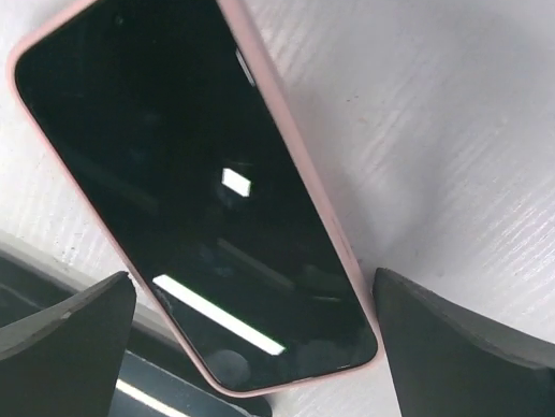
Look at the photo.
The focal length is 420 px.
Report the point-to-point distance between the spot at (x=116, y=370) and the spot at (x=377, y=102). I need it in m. 0.116 m.
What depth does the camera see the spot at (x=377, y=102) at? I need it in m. 0.131 m.
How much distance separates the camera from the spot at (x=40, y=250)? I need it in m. 0.168 m.
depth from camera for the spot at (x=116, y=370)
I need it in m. 0.127 m.
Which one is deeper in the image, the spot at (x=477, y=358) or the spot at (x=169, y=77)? The spot at (x=169, y=77).
